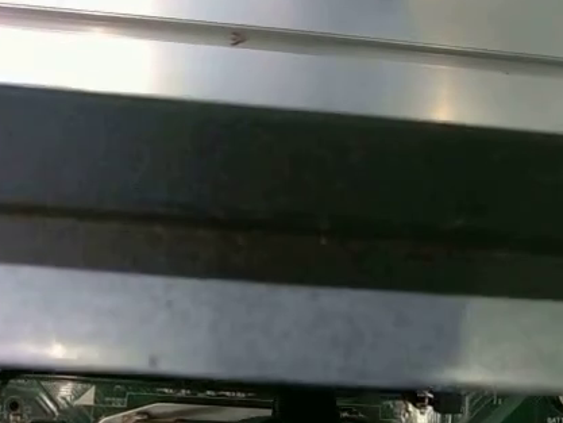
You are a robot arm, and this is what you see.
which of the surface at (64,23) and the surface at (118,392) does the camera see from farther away the surface at (64,23)
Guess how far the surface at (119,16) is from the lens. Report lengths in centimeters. roughly 20.8 cm
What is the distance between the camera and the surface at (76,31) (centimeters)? roughly 20.5 cm
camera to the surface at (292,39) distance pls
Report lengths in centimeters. roughly 21.7 cm
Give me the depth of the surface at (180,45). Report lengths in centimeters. roughly 20.7 cm
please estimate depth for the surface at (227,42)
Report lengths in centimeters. roughly 21.4 cm
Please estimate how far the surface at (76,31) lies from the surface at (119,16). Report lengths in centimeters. roughly 1.8 cm
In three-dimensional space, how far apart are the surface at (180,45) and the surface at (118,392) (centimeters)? roughly 12.9 cm
